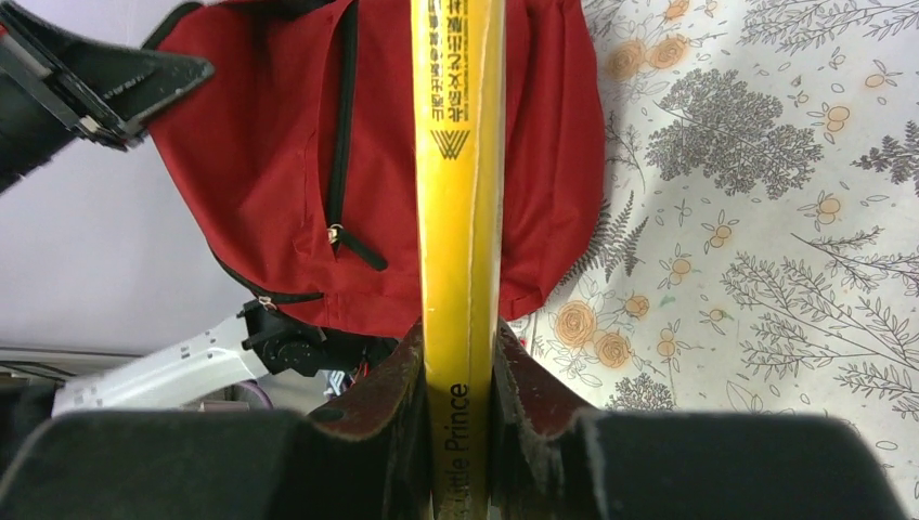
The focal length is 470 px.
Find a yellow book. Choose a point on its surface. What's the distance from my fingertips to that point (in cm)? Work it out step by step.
Where the fingertips would meet: at (461, 323), depth ≈ 14.9 cm
Yellow book: at (461, 163), depth ≈ 7.4 cm
Ahead = object depth − fingertip depth = 7.4 − 14.9 = -7.5 cm
Right of the fingertips ≈ 0.0 cm
Down from the fingertips ≈ -3.4 cm
Straight-line distance = √(ahead² + right² + down²) = √((-7.5)² + 0.0² + (-3.4)²) = 8.2 cm
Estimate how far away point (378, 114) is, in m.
0.383
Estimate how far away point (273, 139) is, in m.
0.396
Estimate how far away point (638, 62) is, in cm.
40.6
